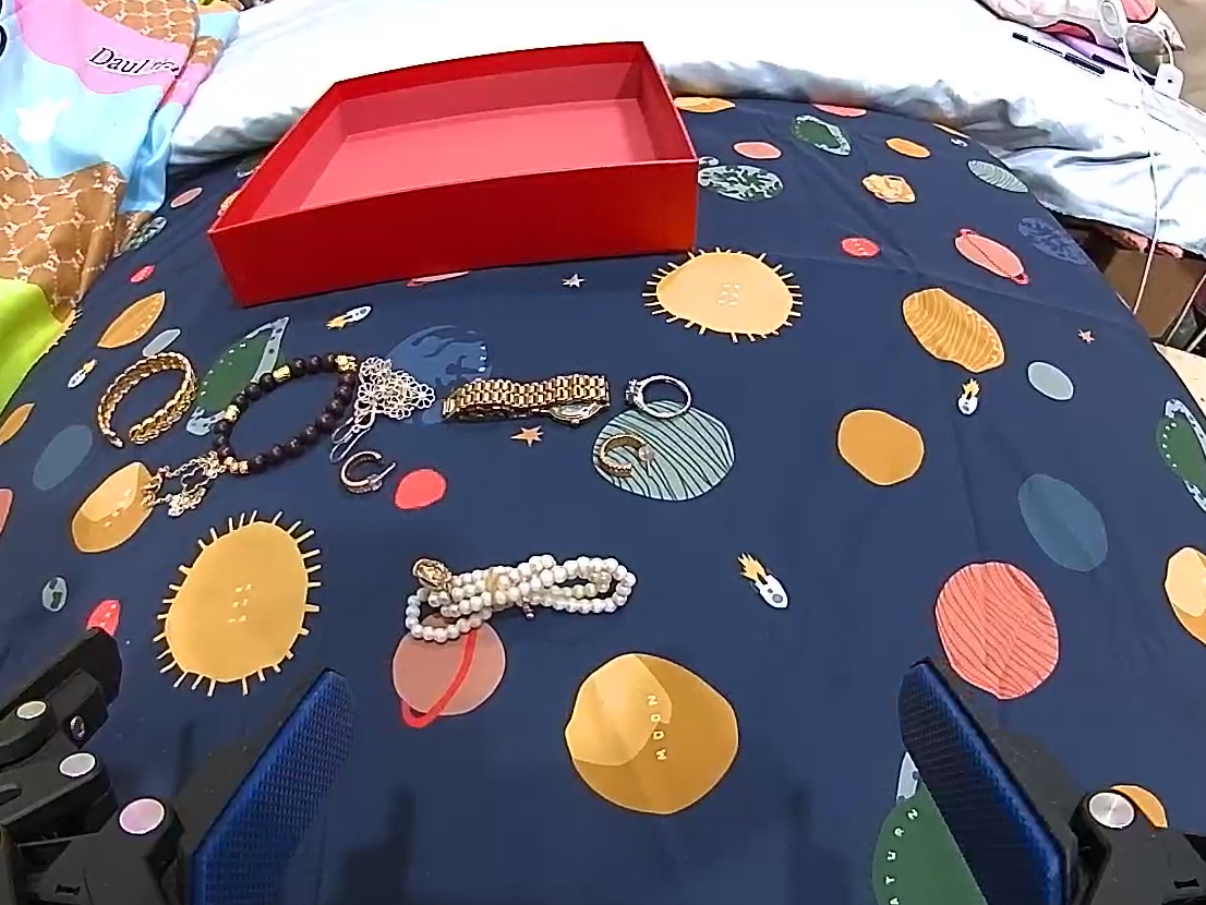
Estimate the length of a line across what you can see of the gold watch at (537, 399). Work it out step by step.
Actual size ≈ 6.5 cm
Endpoints: (445, 399), (610, 399)
Apparent size = 610 − 445 = 165 px
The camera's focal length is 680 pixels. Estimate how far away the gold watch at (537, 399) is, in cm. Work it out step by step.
Distance from the camera = focal length × actual size / apparent size = 680 × 6.5 / 165 = 26.8 cm
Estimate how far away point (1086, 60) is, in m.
0.637
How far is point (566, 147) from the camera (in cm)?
40.1
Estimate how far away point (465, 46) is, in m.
0.482
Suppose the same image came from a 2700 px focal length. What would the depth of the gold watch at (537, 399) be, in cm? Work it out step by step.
Distance from the camera = focal length × actual size / apparent size = 2700 × 6.5 / 165 = 106.4 cm
